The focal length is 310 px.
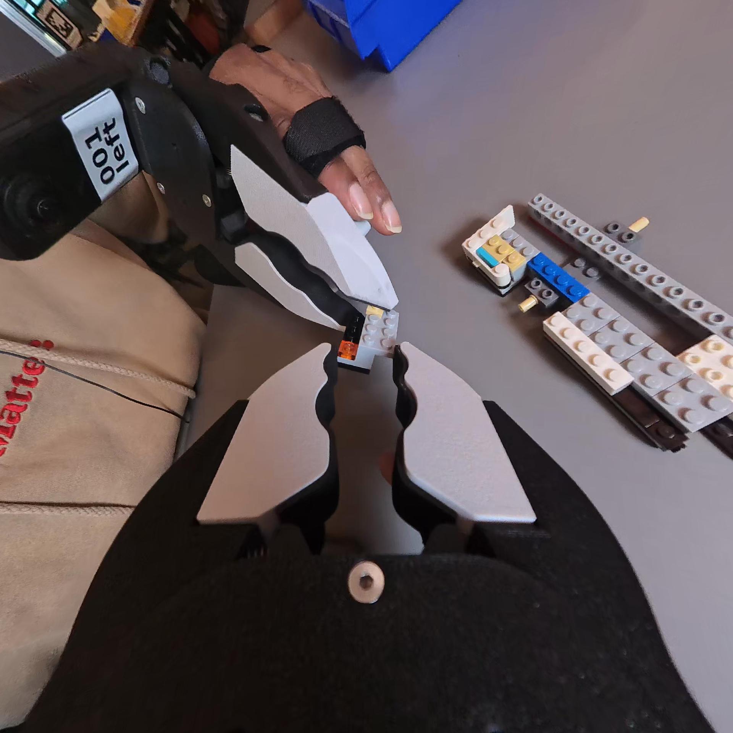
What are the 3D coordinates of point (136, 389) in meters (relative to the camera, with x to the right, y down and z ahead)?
(-0.189, 0.019, 0.252)

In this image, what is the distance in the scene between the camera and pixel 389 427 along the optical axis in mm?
186

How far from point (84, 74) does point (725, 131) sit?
0.29m

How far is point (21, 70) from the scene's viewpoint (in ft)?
4.06

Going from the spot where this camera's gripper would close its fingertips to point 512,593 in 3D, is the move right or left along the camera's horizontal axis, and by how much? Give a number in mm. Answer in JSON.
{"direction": "right", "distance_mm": 23}

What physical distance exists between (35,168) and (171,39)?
4379 mm

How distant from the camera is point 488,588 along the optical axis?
0.160 ft

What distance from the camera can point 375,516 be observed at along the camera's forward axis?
6.86 inches

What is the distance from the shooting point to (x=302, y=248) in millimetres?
140

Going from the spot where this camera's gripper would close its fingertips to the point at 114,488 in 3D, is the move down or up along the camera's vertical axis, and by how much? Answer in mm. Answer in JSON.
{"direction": "down", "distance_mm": 98}

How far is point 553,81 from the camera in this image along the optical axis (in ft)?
0.66

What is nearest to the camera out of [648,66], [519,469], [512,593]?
[512,593]

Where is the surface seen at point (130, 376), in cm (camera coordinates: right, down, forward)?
(-19.3, 0.9, 25.1)

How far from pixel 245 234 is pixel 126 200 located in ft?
0.79

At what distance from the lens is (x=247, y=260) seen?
6.80 inches

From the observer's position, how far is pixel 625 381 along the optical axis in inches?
4.73

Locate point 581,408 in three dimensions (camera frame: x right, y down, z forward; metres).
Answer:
(0.098, 0.019, 0.141)

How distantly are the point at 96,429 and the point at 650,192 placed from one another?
14.74 inches

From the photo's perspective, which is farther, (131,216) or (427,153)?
(131,216)

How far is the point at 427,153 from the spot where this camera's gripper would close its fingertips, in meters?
0.19

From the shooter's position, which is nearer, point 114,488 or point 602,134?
point 602,134

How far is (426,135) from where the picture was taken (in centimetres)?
24.7

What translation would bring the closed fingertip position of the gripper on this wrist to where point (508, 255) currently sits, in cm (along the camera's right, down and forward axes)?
(7.4, -5.0, 1.6)

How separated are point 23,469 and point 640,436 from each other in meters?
0.34

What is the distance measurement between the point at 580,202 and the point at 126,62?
233 millimetres

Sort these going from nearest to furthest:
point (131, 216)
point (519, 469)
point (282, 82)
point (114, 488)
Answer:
point (519, 469) → point (282, 82) → point (114, 488) → point (131, 216)

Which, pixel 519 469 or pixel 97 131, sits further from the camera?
pixel 97 131
